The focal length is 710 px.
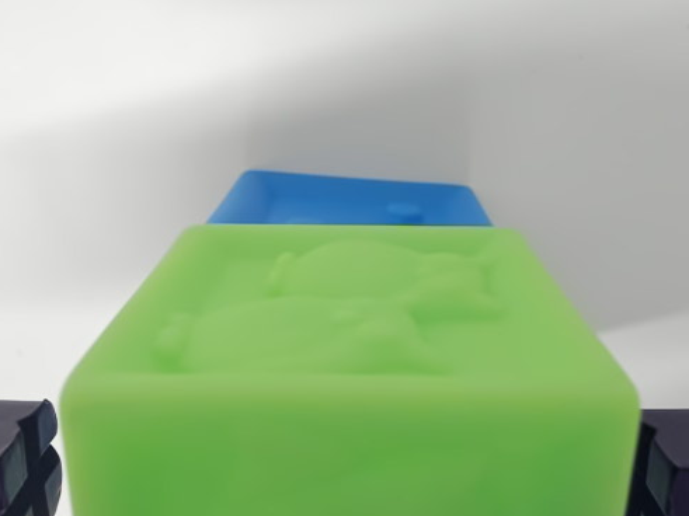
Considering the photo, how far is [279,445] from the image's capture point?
0.227 feet

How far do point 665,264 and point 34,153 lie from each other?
0.495 feet

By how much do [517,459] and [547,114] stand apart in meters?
0.107

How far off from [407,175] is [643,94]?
2.18 inches

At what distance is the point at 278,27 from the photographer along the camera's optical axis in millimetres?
155

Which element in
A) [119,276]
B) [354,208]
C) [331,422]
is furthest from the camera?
[119,276]

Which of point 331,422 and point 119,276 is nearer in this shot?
point 331,422

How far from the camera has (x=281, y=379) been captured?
0.070m

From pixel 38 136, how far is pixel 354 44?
0.247 ft

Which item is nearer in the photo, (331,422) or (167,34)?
(331,422)

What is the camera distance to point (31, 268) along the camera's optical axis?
17.4 cm

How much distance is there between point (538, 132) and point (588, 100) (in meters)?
0.013

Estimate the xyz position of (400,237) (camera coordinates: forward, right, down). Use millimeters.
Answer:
(103, 8, -3)

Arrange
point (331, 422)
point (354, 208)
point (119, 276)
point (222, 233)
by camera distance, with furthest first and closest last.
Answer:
point (119, 276), point (354, 208), point (222, 233), point (331, 422)

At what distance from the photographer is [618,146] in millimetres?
162

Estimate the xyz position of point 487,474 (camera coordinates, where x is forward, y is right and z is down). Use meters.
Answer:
(0.071, 0.014, 0.021)

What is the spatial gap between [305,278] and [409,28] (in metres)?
0.085

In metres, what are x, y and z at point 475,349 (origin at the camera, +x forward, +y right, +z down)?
(0.078, 0.014, 0.010)

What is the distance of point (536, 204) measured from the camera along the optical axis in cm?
16.7

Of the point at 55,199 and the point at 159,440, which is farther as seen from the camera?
the point at 55,199

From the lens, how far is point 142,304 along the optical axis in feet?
0.275

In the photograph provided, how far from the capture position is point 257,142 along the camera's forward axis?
0.163m

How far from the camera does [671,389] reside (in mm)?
181
